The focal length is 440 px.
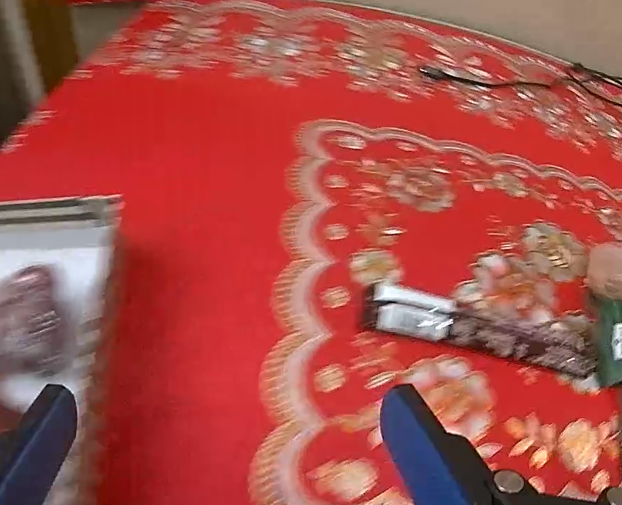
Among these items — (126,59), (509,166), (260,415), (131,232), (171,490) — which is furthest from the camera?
(126,59)

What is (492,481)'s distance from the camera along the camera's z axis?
0.242 ft

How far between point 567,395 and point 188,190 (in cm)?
25.5

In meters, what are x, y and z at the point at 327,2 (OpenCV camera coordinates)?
(0.037, -0.346, 0.537)

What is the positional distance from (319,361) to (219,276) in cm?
6.8

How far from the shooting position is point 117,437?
0.16 metres

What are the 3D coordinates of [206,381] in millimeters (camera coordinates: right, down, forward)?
(-45, 57, 183)

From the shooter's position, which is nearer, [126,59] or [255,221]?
[255,221]

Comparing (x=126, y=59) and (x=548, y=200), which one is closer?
(x=548, y=200)

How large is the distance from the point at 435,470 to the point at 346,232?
180 millimetres

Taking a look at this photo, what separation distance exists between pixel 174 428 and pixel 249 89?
0.906ft

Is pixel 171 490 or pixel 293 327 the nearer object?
pixel 171 490

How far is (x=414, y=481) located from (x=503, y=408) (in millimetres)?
131

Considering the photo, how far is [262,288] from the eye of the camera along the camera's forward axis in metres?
0.22

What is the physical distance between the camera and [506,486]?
0.07 m

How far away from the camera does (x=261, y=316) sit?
0.21 metres

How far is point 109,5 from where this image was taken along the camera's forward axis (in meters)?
0.53

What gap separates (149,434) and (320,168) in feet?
0.64

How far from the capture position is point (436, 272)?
0.24 metres

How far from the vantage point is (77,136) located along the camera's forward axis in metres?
0.28

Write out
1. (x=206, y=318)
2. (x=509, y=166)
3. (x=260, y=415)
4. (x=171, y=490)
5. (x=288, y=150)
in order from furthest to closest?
(x=509, y=166) > (x=288, y=150) > (x=206, y=318) > (x=260, y=415) > (x=171, y=490)

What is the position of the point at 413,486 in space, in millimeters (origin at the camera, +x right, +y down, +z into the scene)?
(26, 54, 90)

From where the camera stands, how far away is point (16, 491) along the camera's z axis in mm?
61
